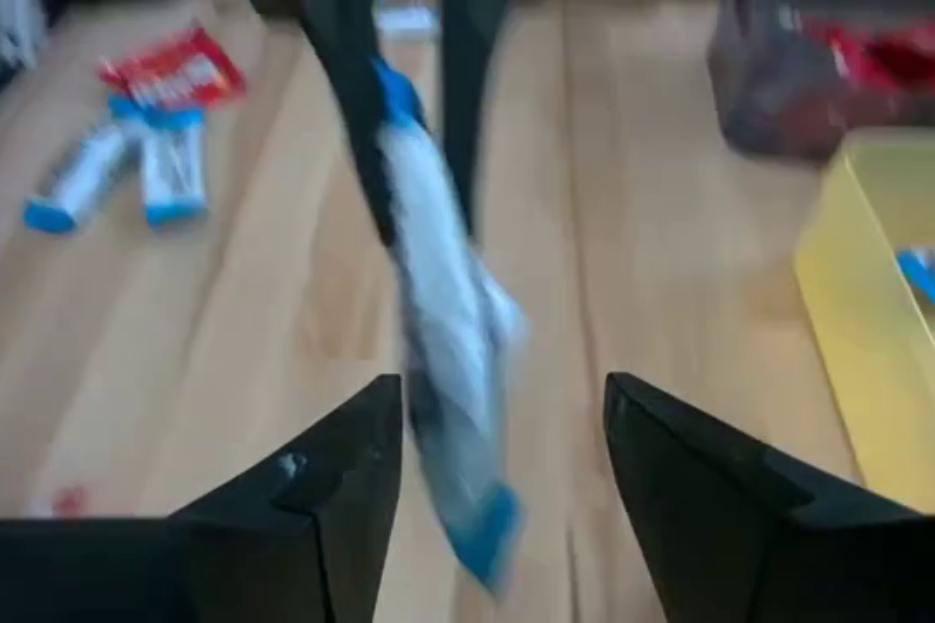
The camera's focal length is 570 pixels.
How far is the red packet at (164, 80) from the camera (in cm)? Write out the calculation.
True size ≈ 6.9 cm
Endpoints: (128, 95), (227, 56)
Size in pixels = √((227 − 128)² + (95 − 56)²) = 106 px
Depth = focal length × true size / size in pixels = 570 × 6.9 / 106 = 37.1 cm
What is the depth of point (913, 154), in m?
0.250
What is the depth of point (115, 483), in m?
0.229
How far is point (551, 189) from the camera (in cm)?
31.9
